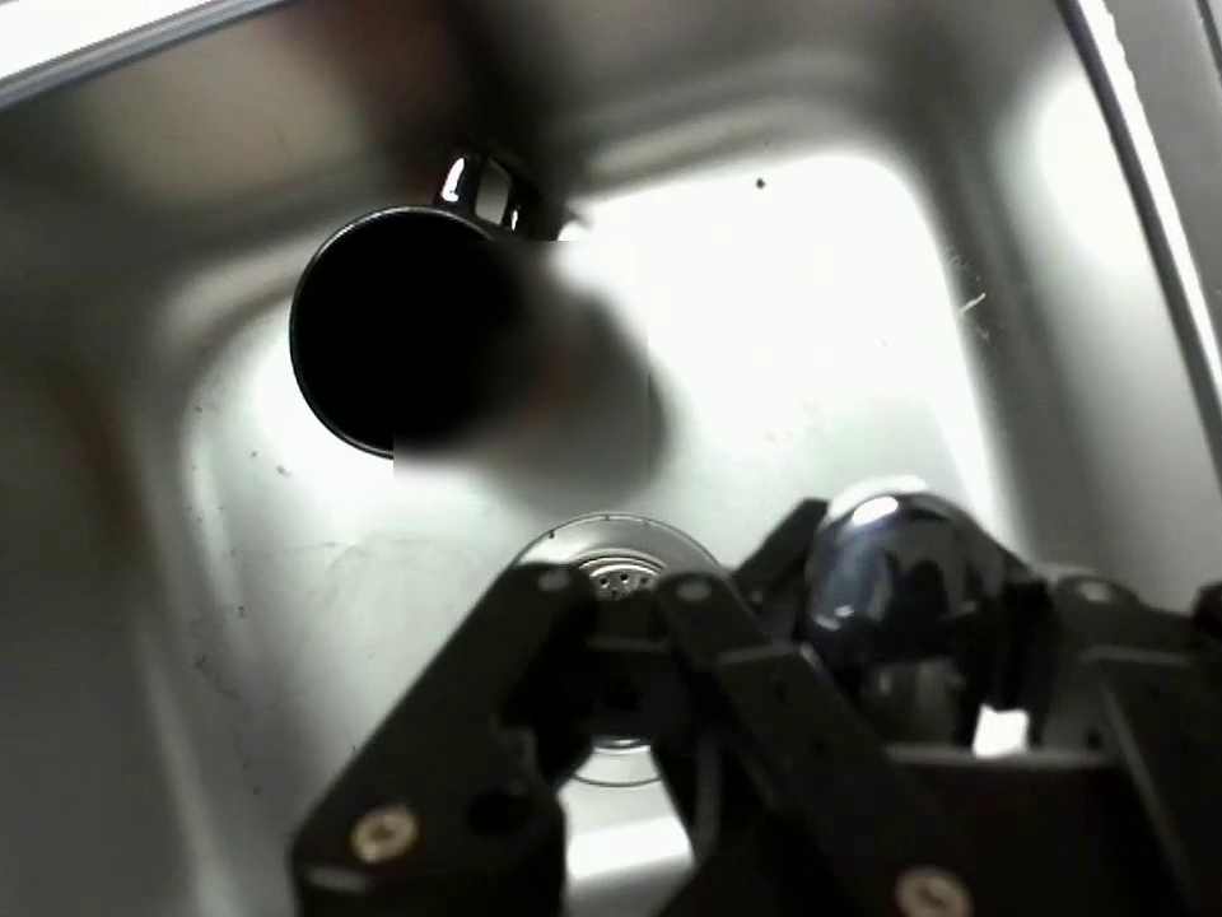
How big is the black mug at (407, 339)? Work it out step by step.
True size: about 9.2 cm
Edges: (308, 403), (536, 258)
Size in pixels = sqrt((536 - 308)^2 + (403 - 258)^2) = 270 px
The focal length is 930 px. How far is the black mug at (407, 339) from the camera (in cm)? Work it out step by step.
Distance = focal length * true size / size in pixels = 930 * 9.2 / 270 = 31.7 cm
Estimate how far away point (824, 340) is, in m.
0.405
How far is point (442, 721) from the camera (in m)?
0.097
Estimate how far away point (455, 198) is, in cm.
32.5
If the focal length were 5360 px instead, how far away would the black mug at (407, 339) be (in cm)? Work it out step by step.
Distance = focal length * true size / size in pixels = 5360 * 9.2 / 270 = 182.6 cm
